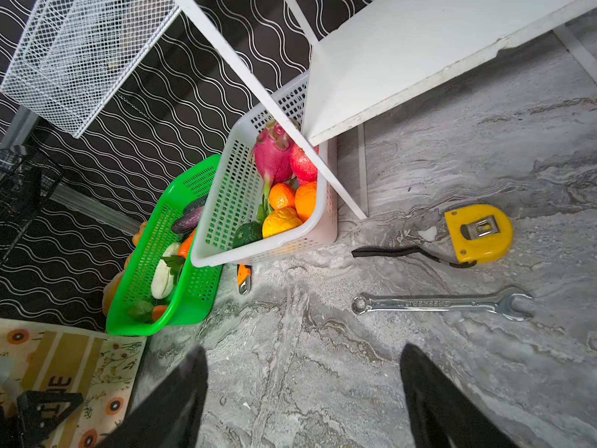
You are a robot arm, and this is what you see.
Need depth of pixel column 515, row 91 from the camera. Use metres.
Its depth is about 0.317 metres.

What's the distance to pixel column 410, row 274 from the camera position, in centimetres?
It's about 29.9 centimetres away.

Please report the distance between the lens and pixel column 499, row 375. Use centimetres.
Approximately 21.7 centimetres.

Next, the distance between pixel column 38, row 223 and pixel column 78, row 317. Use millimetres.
About 264 millimetres, straight-line.

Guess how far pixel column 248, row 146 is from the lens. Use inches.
23.2 inches or so.

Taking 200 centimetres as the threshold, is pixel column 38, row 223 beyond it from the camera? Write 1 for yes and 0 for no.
0

